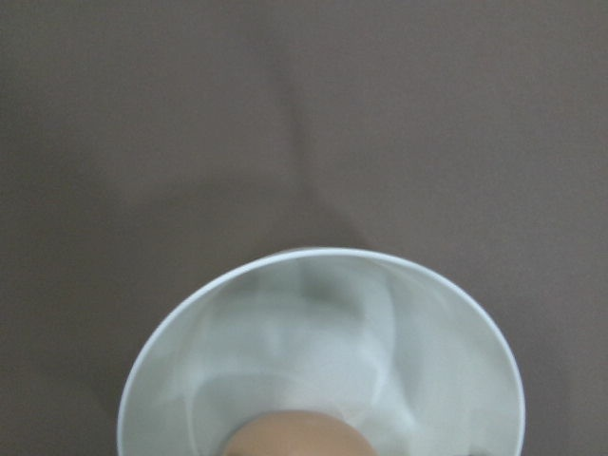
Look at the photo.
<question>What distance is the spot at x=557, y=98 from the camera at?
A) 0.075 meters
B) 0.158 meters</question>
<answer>B</answer>
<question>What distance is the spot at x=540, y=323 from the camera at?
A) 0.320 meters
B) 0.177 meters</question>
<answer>B</answer>
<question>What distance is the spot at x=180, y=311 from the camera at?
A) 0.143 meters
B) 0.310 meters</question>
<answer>A</answer>
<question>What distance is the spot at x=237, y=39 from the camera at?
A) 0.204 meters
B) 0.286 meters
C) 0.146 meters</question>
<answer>C</answer>
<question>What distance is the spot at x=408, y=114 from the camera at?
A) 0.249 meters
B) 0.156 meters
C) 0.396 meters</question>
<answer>B</answer>
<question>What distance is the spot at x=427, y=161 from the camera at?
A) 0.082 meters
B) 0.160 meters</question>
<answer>B</answer>
